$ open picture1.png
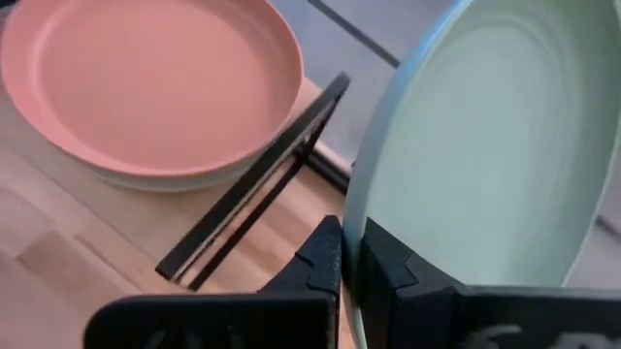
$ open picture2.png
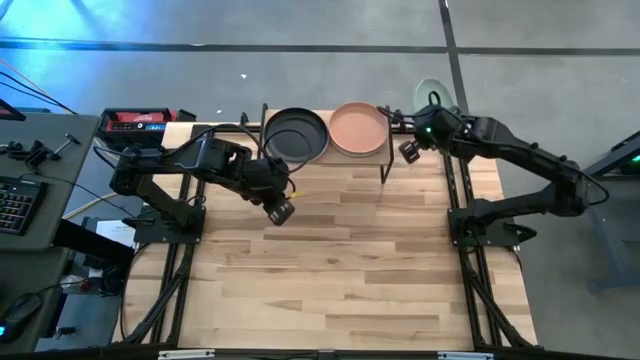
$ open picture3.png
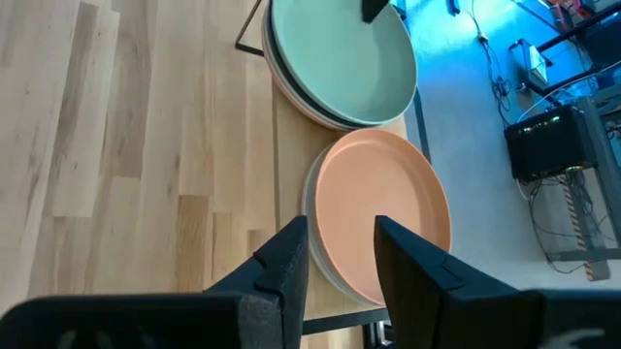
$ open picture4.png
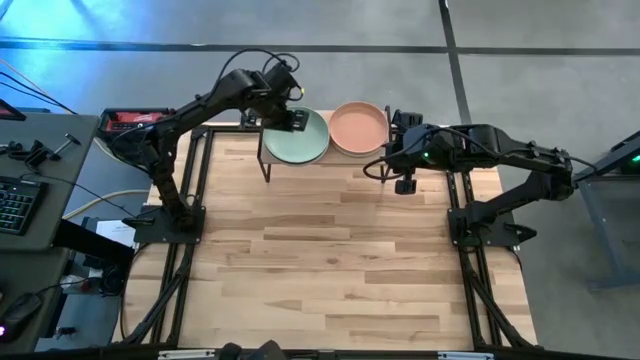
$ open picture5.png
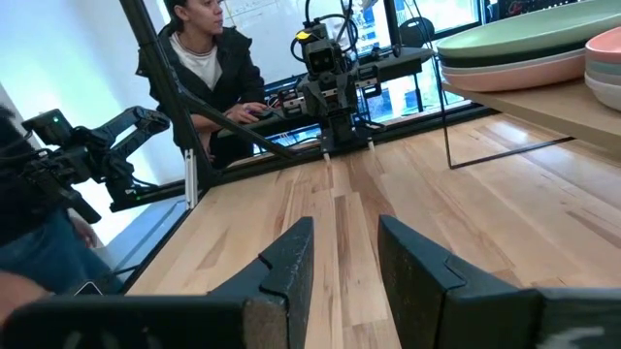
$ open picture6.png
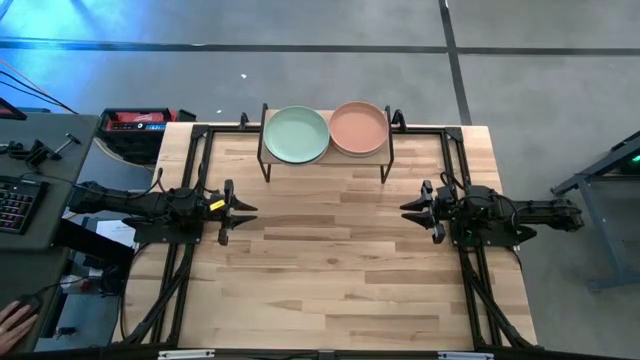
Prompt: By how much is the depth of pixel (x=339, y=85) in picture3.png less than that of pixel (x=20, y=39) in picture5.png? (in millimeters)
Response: 1847

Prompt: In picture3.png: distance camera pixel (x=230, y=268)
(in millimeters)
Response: 413

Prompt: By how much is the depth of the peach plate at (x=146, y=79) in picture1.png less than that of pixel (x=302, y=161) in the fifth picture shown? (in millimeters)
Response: 546

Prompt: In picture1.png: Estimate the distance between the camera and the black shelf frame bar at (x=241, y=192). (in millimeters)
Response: 203

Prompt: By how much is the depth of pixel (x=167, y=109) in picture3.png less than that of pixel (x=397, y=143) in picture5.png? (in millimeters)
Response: 296

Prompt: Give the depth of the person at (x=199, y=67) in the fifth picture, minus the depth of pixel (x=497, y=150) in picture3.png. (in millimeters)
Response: -1210

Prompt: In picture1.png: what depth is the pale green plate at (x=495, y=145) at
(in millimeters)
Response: 143

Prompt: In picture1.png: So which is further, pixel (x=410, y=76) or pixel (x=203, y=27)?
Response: pixel (x=203, y=27)

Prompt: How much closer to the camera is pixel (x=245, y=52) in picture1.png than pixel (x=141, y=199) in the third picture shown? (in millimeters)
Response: 122

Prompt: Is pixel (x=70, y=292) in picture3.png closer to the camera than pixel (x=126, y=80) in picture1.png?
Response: no

